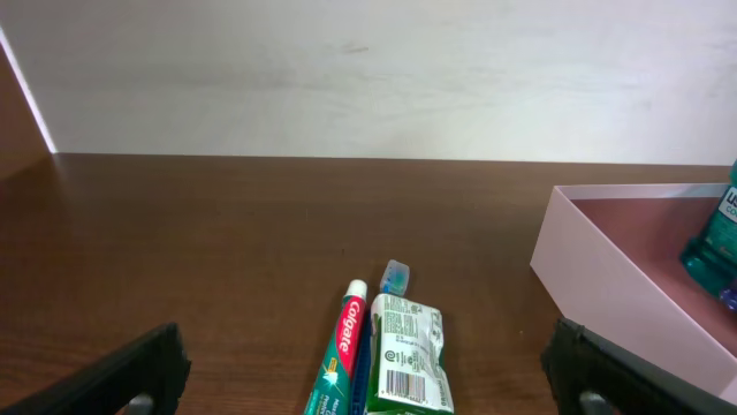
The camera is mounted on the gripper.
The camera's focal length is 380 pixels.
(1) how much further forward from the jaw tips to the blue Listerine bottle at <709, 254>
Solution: Approx. 225 millimeters
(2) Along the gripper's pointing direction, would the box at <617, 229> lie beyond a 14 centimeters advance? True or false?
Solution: True
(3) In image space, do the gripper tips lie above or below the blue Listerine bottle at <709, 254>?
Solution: Below
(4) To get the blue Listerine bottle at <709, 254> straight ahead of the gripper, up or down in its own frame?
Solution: Down
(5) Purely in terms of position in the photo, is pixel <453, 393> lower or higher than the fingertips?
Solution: Lower
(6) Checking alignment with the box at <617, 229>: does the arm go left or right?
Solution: Right
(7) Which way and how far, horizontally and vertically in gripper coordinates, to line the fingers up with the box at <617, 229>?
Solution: Right 246 millimeters / down 109 millimeters
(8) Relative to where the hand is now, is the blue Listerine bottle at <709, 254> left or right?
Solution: Right
